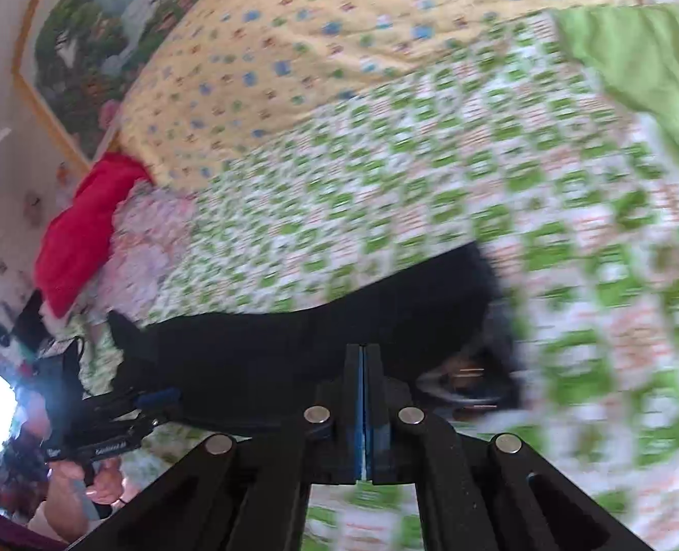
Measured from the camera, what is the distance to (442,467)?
0.06 m

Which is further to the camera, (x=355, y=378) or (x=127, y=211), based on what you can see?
(x=127, y=211)

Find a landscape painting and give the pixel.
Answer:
(113, 12)

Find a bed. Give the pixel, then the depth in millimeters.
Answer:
(465,201), 276 millimeters

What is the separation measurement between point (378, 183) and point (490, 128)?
0.551ft

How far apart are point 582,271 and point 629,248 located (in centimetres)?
4.1

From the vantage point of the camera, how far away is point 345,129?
0.50 meters

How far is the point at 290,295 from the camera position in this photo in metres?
0.36

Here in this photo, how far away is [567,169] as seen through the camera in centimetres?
21.2

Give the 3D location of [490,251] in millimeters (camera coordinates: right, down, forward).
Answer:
(115, -18, 220)

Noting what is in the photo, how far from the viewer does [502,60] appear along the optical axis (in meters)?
0.34

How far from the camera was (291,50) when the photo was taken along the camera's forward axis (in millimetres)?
480

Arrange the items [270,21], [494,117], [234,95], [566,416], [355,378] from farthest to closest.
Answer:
[234,95] > [270,21] > [494,117] > [566,416] > [355,378]

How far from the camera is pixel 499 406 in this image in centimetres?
14.7

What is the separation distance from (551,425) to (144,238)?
87.0cm

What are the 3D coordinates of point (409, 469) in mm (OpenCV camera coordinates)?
(16, 48, 65)

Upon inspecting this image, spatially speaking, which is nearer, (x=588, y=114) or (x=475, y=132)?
(x=588, y=114)

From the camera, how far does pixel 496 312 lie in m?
0.18

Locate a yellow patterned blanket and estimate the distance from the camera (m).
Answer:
[342, 27], 0.437 m

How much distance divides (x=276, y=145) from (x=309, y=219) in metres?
0.26
